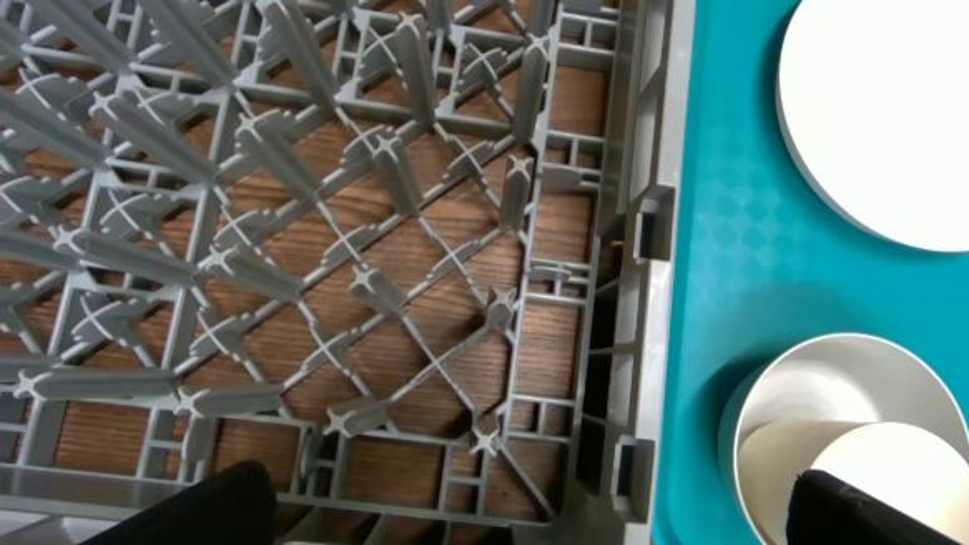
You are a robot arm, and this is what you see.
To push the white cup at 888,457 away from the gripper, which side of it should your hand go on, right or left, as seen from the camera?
left

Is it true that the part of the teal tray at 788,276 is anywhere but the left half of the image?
yes

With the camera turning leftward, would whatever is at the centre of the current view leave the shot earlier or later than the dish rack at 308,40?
earlier

